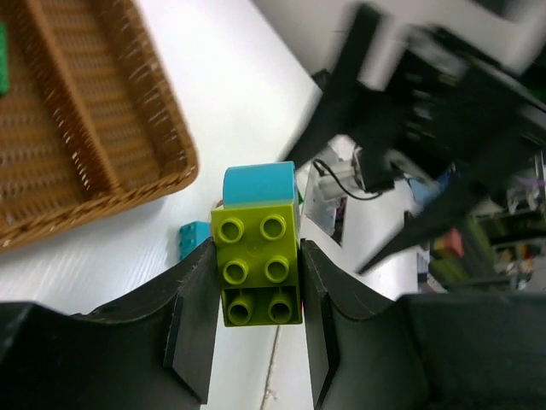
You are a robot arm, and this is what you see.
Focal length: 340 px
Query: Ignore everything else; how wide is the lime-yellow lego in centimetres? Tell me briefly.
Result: It's about 3.0 cm across.
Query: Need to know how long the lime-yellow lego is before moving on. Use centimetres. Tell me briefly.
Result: 4.9 cm or so.
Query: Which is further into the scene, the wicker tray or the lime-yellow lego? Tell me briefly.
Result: Farther: the wicker tray
